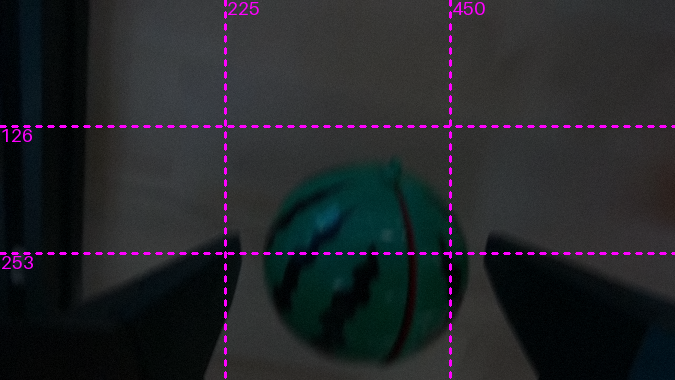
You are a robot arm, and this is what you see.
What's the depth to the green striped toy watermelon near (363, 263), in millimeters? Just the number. 83
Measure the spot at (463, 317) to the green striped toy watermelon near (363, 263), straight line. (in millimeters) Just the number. 92
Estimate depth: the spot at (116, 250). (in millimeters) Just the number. 142
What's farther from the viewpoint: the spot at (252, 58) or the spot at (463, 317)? spot at (463, 317)
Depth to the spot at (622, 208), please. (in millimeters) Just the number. 139
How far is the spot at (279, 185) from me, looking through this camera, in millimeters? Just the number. 136
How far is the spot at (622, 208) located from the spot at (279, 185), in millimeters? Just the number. 141
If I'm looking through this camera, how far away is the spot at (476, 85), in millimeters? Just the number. 127
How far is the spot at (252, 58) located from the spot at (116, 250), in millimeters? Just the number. 98
